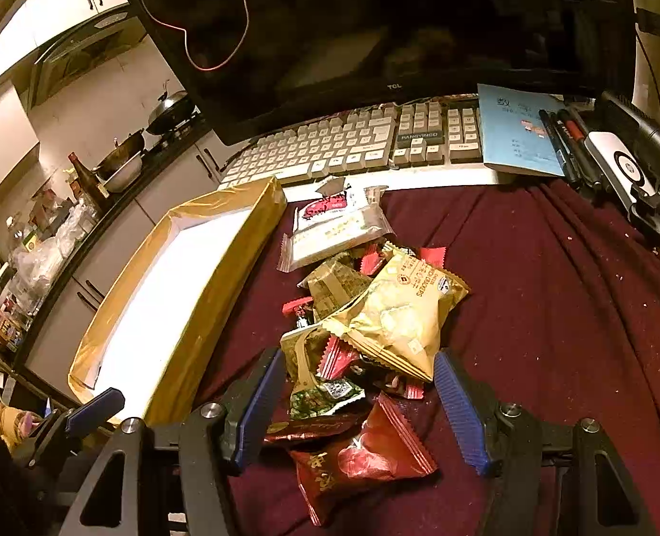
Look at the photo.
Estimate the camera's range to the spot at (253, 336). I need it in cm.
23.4 cm
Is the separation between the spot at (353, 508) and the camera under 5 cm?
no
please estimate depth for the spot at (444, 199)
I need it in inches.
10.4 in
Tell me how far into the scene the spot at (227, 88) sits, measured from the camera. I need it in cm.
42.8 cm
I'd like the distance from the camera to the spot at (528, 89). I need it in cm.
27.7 cm
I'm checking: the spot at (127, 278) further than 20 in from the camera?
no
